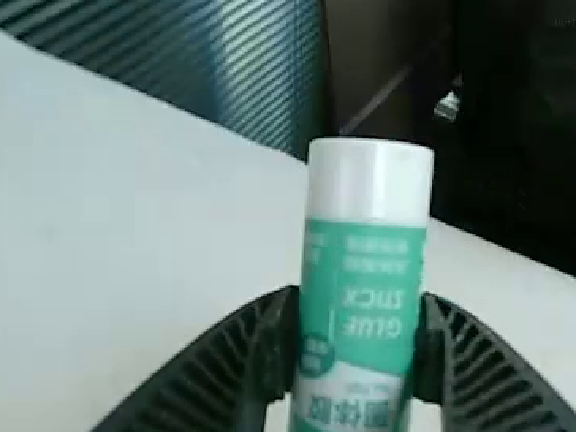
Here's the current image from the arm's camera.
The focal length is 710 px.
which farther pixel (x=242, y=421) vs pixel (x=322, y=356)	Pixel (x=322, y=356)
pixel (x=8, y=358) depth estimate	43.5 centimetres
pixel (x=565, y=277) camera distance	45.9 centimetres
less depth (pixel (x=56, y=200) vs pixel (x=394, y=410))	Pixel (x=394, y=410)
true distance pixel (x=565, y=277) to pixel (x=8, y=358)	34.5 centimetres
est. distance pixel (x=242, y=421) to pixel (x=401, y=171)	5.3 centimetres
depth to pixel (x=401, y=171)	12.9 centimetres
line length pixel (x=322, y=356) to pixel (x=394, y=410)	1.7 centimetres
